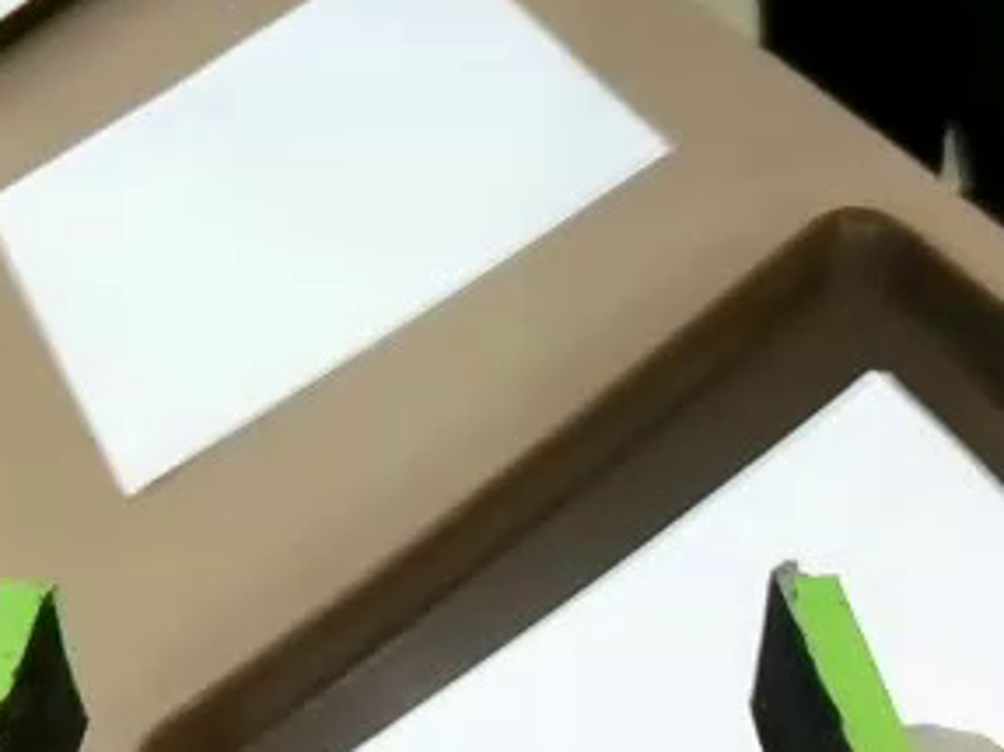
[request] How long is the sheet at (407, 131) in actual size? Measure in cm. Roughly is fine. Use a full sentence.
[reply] Based on the photo, the length of the sheet at (407, 131) is estimated at 30 centimeters.
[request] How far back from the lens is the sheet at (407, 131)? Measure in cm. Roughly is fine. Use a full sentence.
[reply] From where the picture was taken, the sheet at (407, 131) is about 63 centimeters away.
